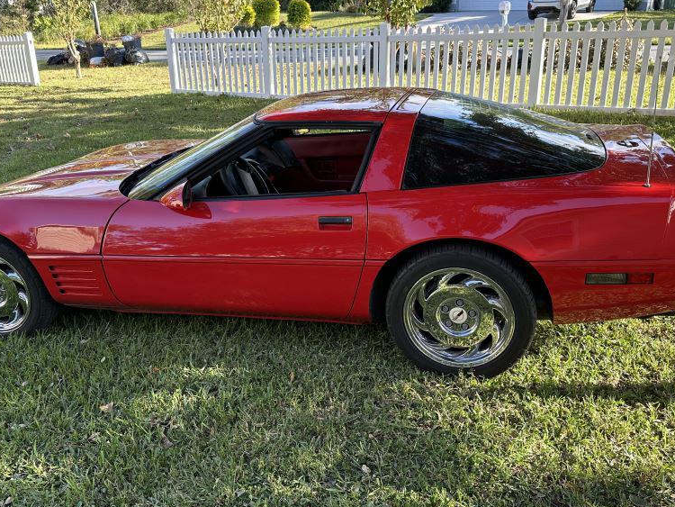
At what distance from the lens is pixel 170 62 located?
41.4ft

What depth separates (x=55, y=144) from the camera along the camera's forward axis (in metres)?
8.45

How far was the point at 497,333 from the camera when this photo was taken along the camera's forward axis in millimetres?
3050

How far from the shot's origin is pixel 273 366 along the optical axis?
3331mm

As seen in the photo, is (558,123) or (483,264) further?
(558,123)

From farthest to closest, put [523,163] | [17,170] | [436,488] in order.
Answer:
[17,170], [523,163], [436,488]

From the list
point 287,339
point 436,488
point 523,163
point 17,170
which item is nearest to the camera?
point 436,488

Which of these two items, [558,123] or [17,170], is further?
[17,170]

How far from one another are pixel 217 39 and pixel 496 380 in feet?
34.3

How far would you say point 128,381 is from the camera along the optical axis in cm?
325

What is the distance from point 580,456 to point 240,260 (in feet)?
6.01

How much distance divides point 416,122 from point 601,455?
5.85 feet

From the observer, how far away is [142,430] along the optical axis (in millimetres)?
2905

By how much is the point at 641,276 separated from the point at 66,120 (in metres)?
9.91

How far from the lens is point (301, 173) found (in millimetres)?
4004

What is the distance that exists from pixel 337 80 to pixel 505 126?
791 cm

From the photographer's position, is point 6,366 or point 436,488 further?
point 6,366

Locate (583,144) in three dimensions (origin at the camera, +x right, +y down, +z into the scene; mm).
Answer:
(1344, -595, 3302)

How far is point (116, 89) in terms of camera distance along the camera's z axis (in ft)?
44.9

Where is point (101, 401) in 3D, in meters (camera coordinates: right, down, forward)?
(-1.20, 0.75, 3.12)

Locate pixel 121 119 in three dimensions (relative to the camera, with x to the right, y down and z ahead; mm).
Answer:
(-3626, -2250, 10151)

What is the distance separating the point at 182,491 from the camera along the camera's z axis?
8.31 feet

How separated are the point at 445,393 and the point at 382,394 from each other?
32cm
